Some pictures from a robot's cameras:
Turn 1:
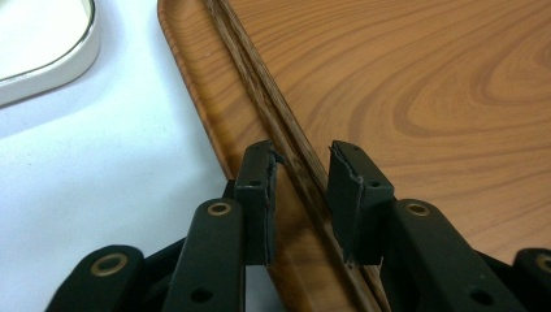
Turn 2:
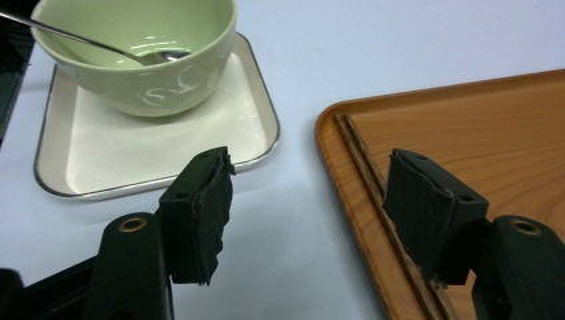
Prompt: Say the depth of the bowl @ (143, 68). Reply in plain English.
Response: Roughly 15 centimetres.

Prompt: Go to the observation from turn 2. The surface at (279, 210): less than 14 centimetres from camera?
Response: nope

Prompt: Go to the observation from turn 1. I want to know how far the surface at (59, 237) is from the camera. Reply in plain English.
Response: About 10 centimetres.

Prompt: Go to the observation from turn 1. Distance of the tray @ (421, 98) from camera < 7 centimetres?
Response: nope

